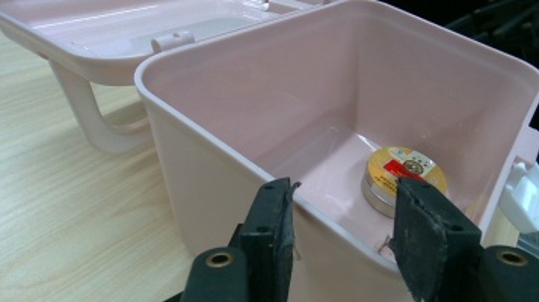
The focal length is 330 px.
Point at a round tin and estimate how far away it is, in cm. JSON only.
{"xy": [394, 162], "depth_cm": 27.6}
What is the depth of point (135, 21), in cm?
27.9
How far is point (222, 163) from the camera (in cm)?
11.1
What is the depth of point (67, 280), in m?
0.194
